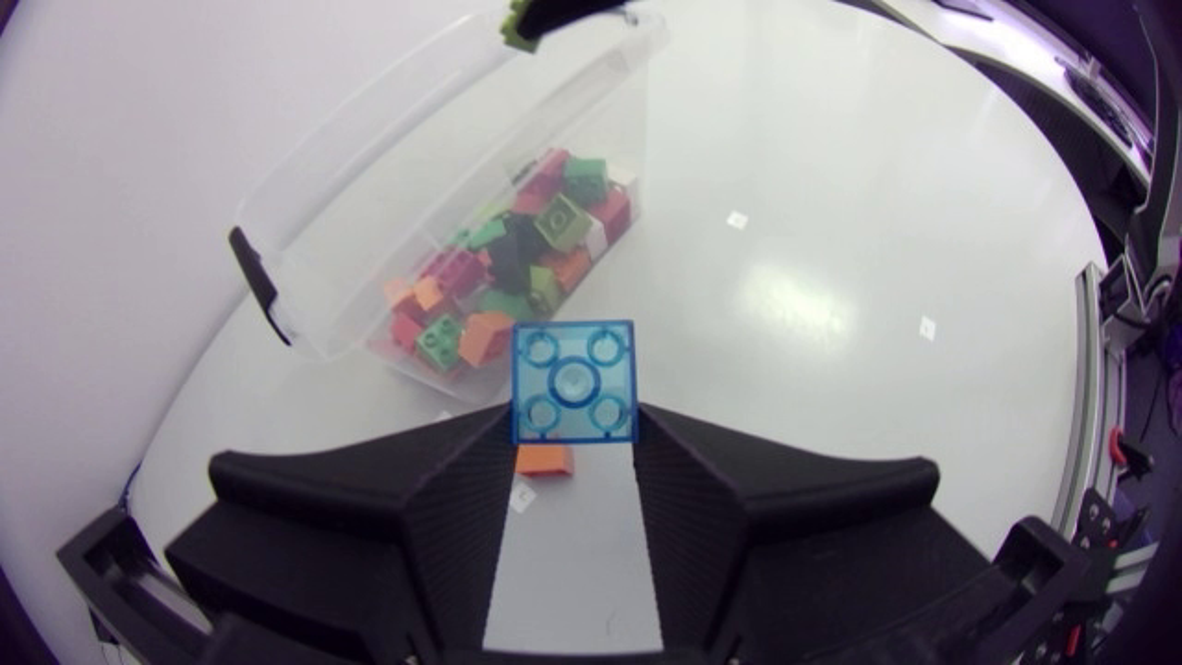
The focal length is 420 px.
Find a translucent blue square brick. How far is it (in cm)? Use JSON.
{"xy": [573, 353], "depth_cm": 10.3}
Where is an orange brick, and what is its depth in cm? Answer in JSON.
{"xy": [486, 335], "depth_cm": 25.6}
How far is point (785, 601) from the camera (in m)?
0.035
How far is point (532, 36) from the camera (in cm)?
16.2
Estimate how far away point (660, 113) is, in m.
0.441
